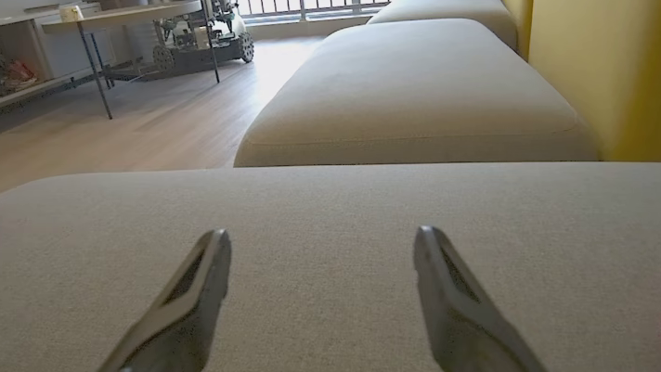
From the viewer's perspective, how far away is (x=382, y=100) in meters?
0.785

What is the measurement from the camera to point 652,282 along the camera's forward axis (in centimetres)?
28.4

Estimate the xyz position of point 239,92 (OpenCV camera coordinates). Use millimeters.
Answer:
(-493, -509, 2496)

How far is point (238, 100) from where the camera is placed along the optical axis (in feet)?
7.609

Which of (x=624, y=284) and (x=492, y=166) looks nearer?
(x=624, y=284)

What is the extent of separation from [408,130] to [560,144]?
220mm

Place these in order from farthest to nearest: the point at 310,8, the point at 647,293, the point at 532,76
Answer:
the point at 310,8 → the point at 532,76 → the point at 647,293

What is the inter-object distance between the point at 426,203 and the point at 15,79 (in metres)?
2.720

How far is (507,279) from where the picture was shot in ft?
0.973

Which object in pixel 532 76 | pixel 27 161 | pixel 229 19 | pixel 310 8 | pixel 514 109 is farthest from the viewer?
pixel 310 8

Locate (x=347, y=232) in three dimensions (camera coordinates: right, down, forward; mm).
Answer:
(14, 38, 368)

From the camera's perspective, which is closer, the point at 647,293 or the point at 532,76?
the point at 647,293

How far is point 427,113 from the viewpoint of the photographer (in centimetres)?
72.7

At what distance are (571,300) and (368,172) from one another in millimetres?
254

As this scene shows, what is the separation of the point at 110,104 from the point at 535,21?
7.044 feet

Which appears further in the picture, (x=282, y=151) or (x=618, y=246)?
(x=282, y=151)

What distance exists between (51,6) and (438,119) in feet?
9.580

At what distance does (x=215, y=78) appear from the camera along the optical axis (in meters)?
2.809

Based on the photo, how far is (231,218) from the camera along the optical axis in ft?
1.348

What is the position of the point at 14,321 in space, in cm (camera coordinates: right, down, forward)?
(-22.7, 9.7, 31.4)

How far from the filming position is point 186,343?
0.253 feet

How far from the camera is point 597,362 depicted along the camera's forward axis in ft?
0.776

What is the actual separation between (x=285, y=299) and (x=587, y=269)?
0.649 ft
